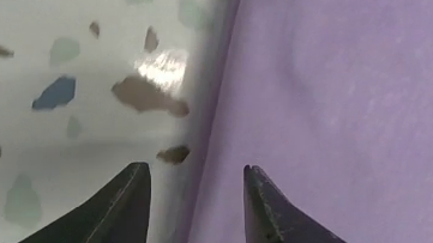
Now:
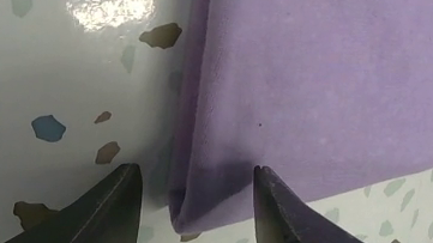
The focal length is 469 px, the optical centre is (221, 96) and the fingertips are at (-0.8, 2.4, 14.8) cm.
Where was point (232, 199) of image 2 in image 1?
out of view
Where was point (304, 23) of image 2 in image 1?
[287, 153]
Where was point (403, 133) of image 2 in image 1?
out of view
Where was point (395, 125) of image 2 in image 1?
[365, 239]
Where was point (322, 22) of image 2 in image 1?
[303, 152]
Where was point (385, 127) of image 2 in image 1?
[356, 240]
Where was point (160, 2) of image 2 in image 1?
[174, 130]
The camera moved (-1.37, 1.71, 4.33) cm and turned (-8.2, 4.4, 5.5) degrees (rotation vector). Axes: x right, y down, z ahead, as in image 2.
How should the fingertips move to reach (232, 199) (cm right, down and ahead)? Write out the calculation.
In image 1: out of view, so can't triangulate
Depth: about 15.6 cm
Right of the camera = (x - centre x) * depth / focal length = (232 - 221) * 15.6 / 469 = 0.4 cm
Down from the camera = (y - centre y) * depth / focal length = (199 - 96) * 15.6 / 469 = 3.4 cm
From the fingertips = (right, down, depth) - fingertips = (0.4, 3.4, 15.6) - (-0.8, 2.4, 14.8) = (1.2, 1.0, 0.8) cm
Between the fingers? maybe
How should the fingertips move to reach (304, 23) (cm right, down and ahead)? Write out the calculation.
In image 1: (287, 153)
Lens distortion: small
With the camera's turn undone = (287, 153) rotated by (8.2, -4.4, -5.5) degrees = (252, 81)
Parallax in y = 81 - 23 = 58 px
Pixels from centre = 81 - 96 = -15 px
Depth = (focal length * move down - pixels from centre * move ahead) / parallax = (469 * 1.71 - (-15) * 4.33) / 58 = (801.99 - (-64.95)) / 58 = 866.94 / 58 = 14.9 cm
Right of the camera = (x - centre x) * depth / focal length = (304 - 221) * 14.9 / 469 = 2.6 cm
Down from the camera = (y - centre y) * depth / focal length = (23 - 96) * 14.9 / 469 = -2.3 cm
From the fingertips = (right, down, depth) - fingertips = (2.6, -2.3, 14.9) - (-0.8, 2.4, 14.8) = (3.4, -4.7, 0.1) cm
Between the fingers? no
